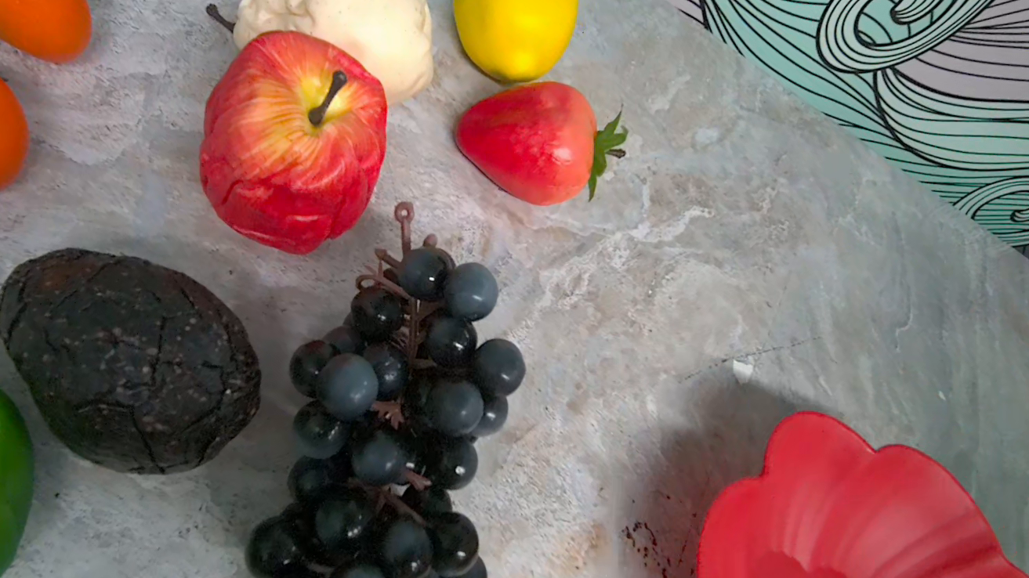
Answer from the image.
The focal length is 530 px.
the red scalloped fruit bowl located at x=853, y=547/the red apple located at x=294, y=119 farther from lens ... red scalloped fruit bowl
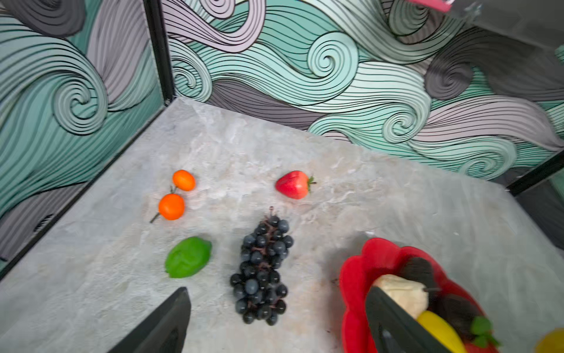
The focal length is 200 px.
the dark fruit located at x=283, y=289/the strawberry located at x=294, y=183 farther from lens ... strawberry
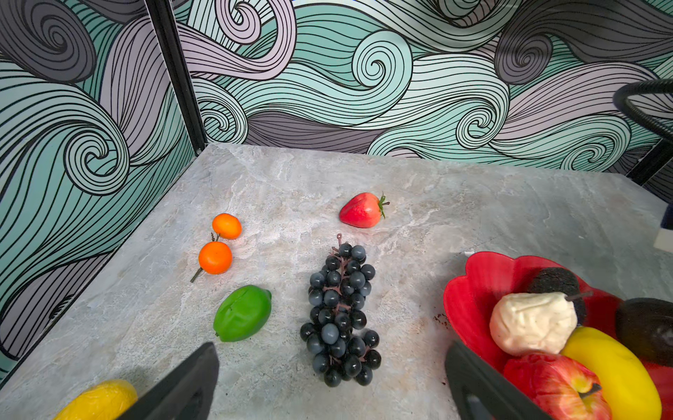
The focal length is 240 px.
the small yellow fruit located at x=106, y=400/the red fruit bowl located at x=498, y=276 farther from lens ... red fruit bowl
